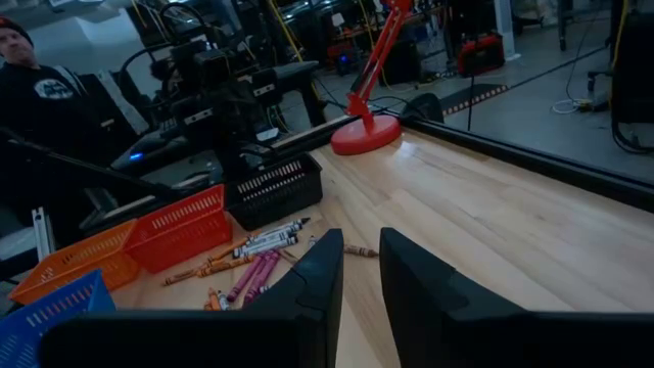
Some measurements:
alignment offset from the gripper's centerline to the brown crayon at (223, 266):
Left by 6.0 inches, down by 7.8 inches
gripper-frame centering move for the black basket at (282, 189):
Left by 3.3 inches, down by 5.0 inches
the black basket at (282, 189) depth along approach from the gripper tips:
14.7 inches
